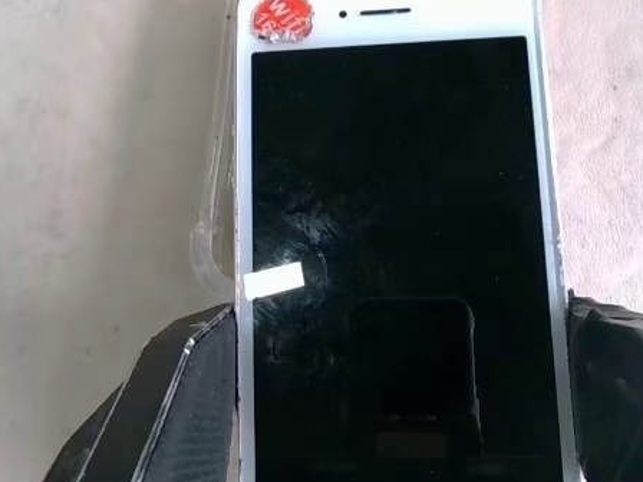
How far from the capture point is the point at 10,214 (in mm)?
116

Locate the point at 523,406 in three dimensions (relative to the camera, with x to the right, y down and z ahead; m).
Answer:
(0.032, 0.026, 0.088)

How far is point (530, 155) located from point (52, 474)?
0.279ft

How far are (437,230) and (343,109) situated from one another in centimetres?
2.8

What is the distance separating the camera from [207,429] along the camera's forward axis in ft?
0.26

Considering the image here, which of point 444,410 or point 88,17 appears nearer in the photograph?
point 444,410

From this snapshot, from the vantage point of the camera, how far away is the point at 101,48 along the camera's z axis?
120 millimetres

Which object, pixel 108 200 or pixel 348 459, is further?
pixel 108 200

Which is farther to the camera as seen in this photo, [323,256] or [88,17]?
[88,17]

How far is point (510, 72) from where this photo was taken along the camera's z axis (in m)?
0.10

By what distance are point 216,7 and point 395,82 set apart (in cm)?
4.4

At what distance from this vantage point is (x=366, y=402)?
0.09 meters

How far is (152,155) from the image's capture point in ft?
0.39

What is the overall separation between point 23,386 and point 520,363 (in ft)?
0.31

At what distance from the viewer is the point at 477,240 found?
3.74 inches

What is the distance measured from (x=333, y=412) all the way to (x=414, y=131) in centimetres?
5.0

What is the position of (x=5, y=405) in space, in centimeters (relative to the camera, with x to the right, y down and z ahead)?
(-6.2, 3.2, 11.1)

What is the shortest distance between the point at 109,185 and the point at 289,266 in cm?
4.5

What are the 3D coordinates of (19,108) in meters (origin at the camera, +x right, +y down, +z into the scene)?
(-0.062, -0.027, 0.119)

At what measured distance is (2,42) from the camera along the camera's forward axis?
121mm

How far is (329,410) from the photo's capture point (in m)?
0.09
